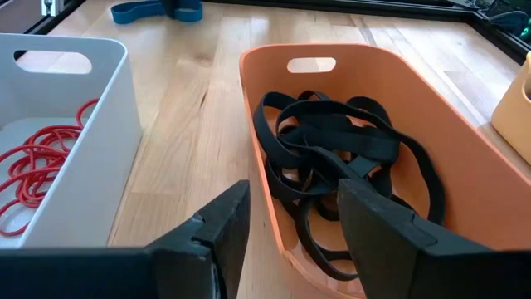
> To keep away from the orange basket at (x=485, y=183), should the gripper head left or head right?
Left
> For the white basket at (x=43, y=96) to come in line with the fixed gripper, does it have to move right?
Yes
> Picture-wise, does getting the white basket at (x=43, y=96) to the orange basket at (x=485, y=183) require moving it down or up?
Down
